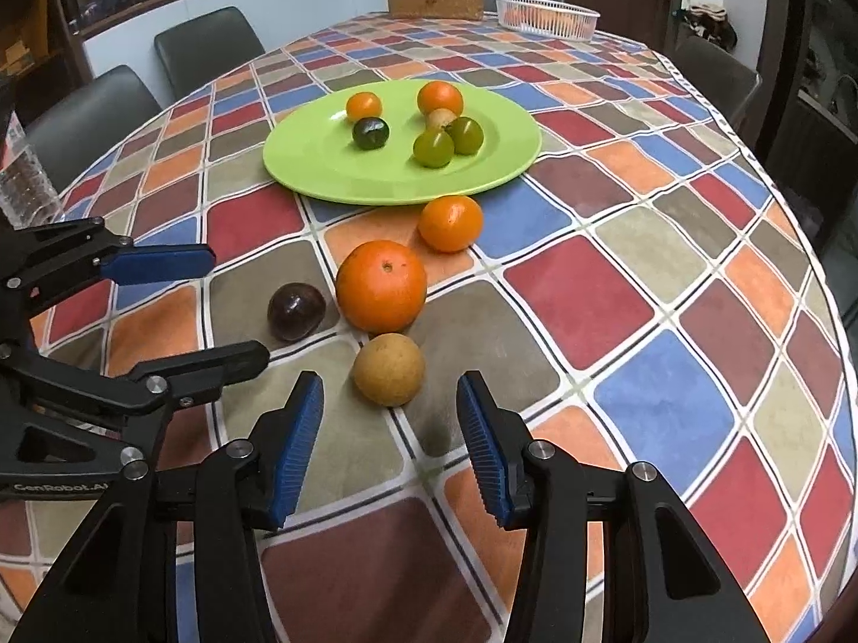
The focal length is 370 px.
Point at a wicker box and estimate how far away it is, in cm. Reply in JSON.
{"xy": [435, 2], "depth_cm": 74.2}
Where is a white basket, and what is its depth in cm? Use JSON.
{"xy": [548, 15], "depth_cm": 57.6}
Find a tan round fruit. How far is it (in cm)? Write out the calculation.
Pixel: (389, 369)
Edges: (372, 403), (408, 337)
Size in pixels = √((408 - 372)² + (403 - 337)²) = 75 px
Actual size ≈ 2.9 cm
Distance = focal length × actual size / size in pixels = 370 × 2.9 / 75 = 14.3 cm
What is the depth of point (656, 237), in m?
0.194
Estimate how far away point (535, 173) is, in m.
0.244
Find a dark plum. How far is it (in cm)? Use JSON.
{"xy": [297, 311], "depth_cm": 15.7}
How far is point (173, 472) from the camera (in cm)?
7.0
